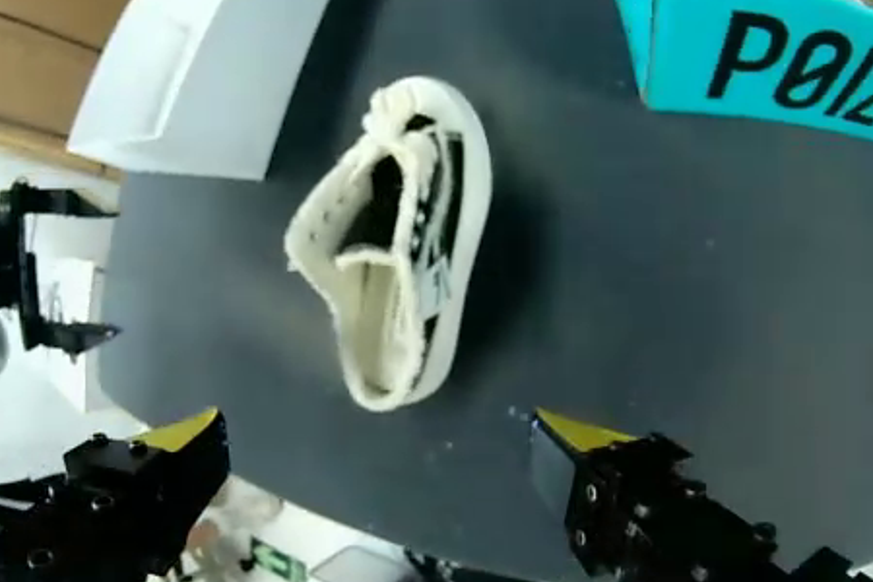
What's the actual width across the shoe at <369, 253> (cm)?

Approximately 13.4 centimetres

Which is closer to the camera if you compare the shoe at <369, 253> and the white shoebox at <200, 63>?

The shoe

